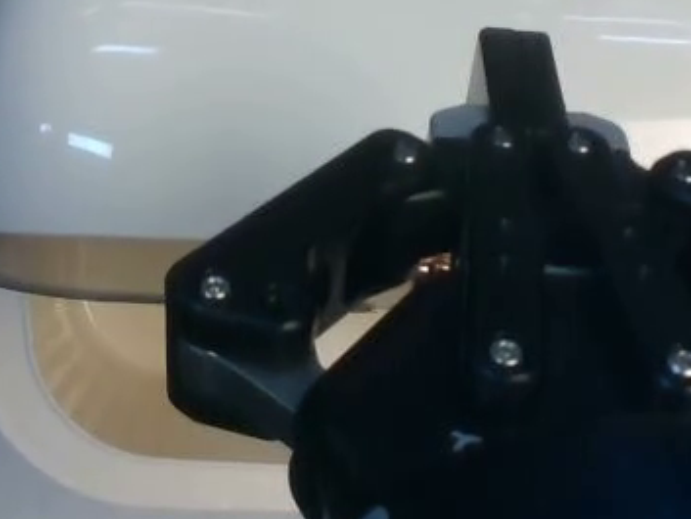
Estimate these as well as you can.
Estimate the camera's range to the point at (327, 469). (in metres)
~0.138 metres
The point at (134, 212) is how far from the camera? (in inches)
~13.3 inches
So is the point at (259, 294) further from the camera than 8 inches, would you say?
no
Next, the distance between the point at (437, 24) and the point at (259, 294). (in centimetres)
~21.5 centimetres
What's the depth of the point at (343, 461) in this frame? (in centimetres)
~13.5 centimetres
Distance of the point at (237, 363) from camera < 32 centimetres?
yes
